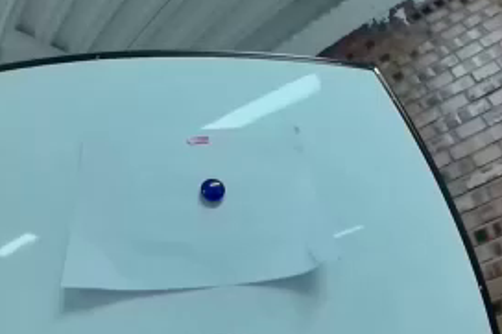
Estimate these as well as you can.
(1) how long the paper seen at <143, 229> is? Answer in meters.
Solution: 0.300 m
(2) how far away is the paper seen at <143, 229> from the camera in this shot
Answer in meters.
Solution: 0.303 m
